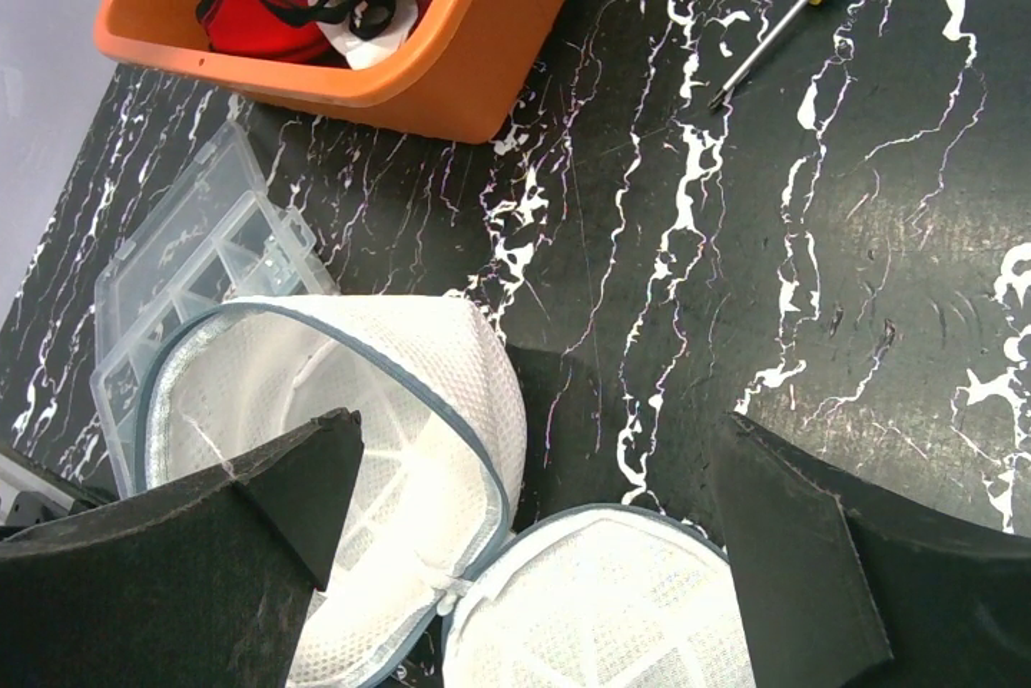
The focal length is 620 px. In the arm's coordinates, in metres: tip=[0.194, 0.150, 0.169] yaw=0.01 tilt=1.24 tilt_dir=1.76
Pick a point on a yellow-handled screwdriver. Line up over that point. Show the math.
Yellow-handled screwdriver: pixel (725, 92)
Where the gripper would land: (705, 487)
Gap right in the image ≈ 0.030 m
Gap up in the image ≈ 0.207 m
Image right, in the arm's axes = (cos(yaw), sin(yaw)) = (cos(0.01), sin(0.01)) = (1.000, 0.010)
Image up, in the arm's axes = (-sin(yaw), cos(yaw)) = (-0.010, 1.000)
Move = gap right × image right + gap up × image up = 0.030 × (1.000, 0.010) + 0.207 × (-0.010, 1.000) = (0.028, 0.207) m
Target = tip + move = (0.194, 0.150) + (0.028, 0.207) = (0.222, 0.357) m
Distance to move = √(0.028² + 0.207²) = 0.209 m
Lined up to begin with (within 0.02 m)? 0.209 ≥ 0.02, so no
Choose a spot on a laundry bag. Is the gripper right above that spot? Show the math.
Laundry bag: pixel (391, 357)
Where the gripper would land: (705, 487)
Gap right in the image ≈ -0.088 m
Gap up in the image ≈ 0.044 m
Image right, in the arm's axes = (cos(yaw), sin(yaw)) = (cos(0.01), sin(0.01)) = (1.000, 0.010)
Image up, in the arm's axes = (-sin(yaw), cos(yaw)) = (-0.010, 1.000)
Move = gap right × image right + gap up × image up = -0.088 × (1.000, 0.010) + 0.044 × (-0.010, 1.000) = (-0.088, 0.043) m
Target = tip + move = (0.194, 0.150) + (-0.088, 0.043) = (0.106, 0.193) m
Distance to move = √((-0.088)² + 0.043²) = 0.098 m
Lined up (within 0.02 m)? 0.098 ≥ 0.02, so no
